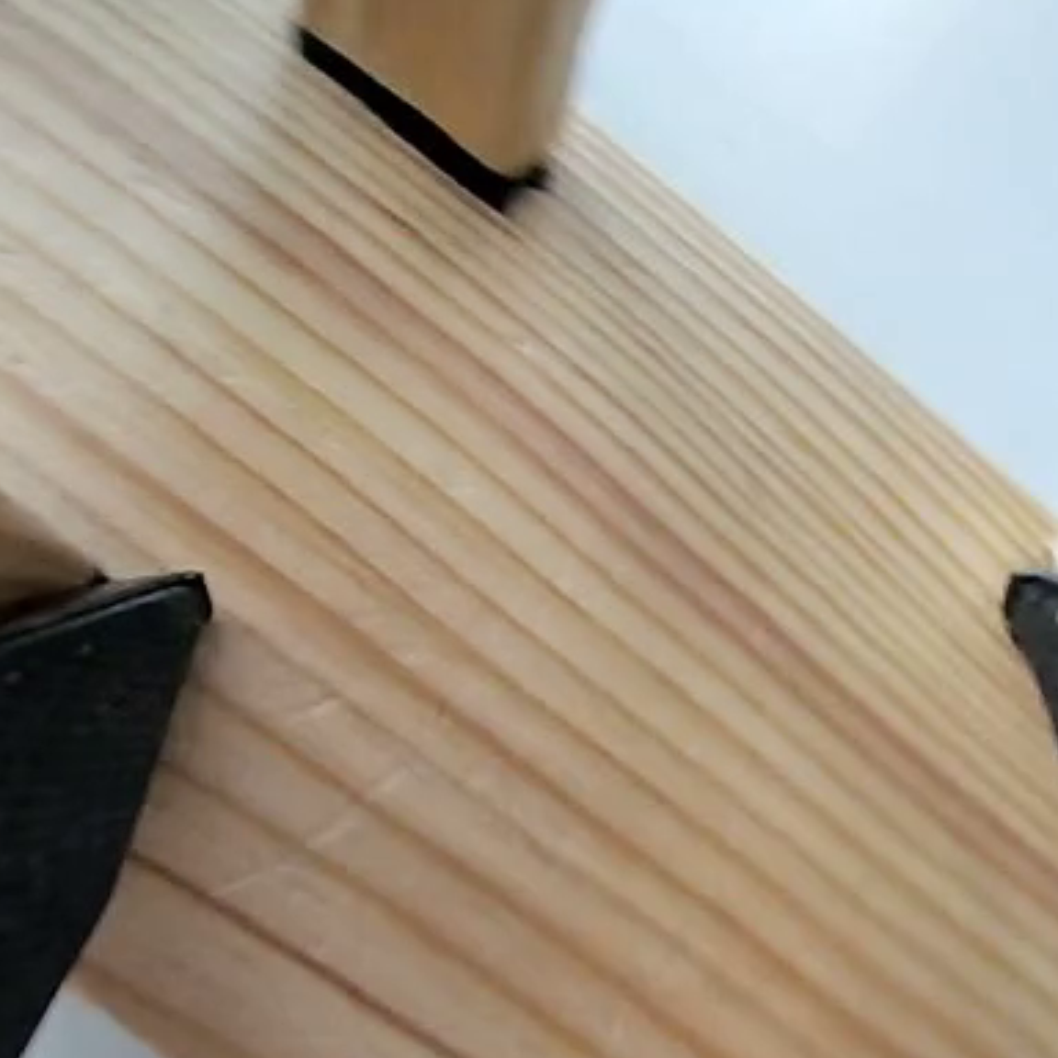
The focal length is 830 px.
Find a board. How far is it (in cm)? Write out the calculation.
Pixel: (599, 527)
Edge pixels: (144, 1036), (784, 289)
Apparent size = sqrt((784 - 144)^2 + (1036 - 289)^2) = 984 px
Actual size ≈ 14.1 cm
Distance from the camera = focal length * actual size / apparent size = 830 * 14.1 / 984 = 11.9 cm
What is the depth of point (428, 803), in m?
0.100
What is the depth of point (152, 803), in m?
0.089
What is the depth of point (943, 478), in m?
0.158
